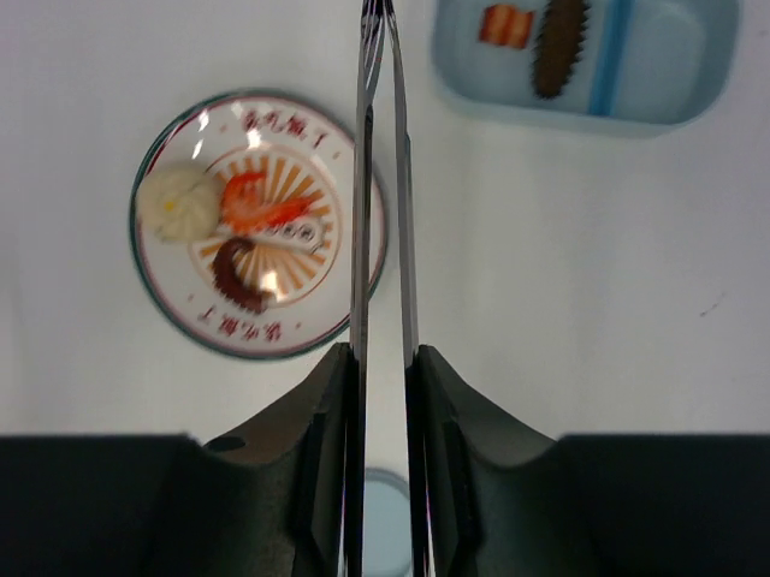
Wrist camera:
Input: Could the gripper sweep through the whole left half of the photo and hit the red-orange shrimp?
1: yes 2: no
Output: 1
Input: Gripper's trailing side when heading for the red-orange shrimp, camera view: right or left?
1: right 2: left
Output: 1
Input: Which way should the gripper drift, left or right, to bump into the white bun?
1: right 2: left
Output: 2
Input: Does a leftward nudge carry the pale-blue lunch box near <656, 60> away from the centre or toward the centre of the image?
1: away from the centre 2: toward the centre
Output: 2
